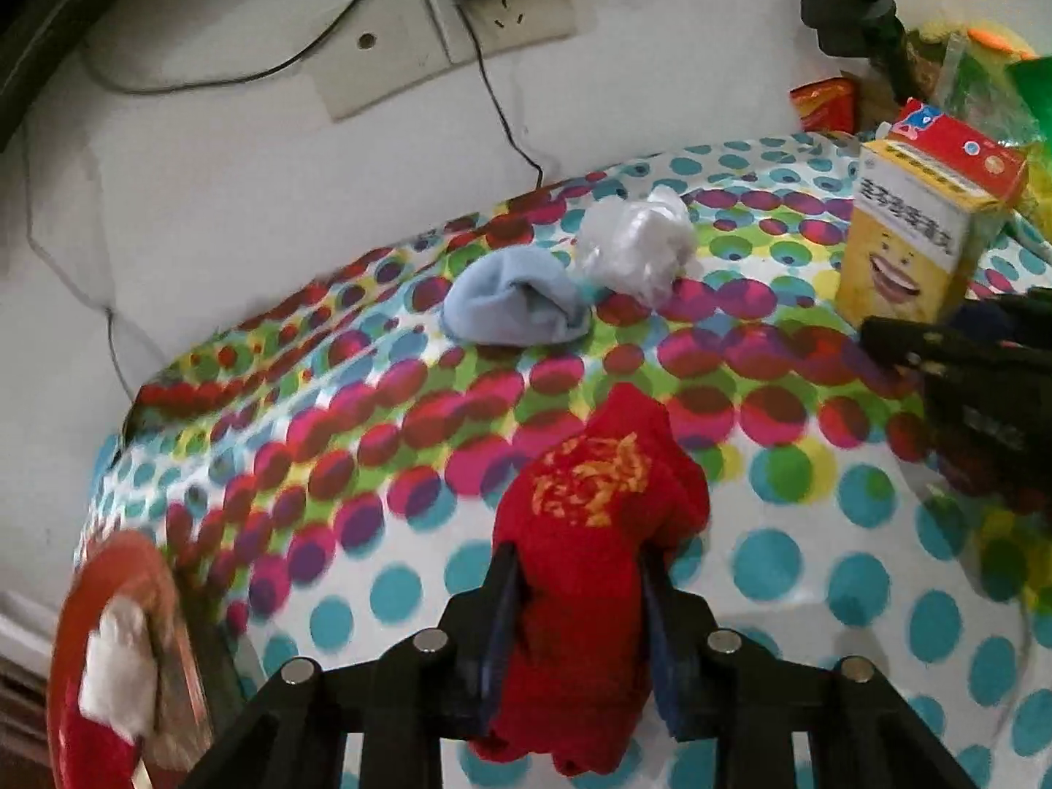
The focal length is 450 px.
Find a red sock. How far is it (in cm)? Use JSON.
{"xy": [596, 558], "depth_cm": 9.6}
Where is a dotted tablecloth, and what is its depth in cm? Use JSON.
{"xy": [803, 588], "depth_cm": 12.4}
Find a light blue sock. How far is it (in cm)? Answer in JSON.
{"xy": [510, 300], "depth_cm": 16.8}
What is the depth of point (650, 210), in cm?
17.7
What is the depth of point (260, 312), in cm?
28.6
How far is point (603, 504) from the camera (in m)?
0.100
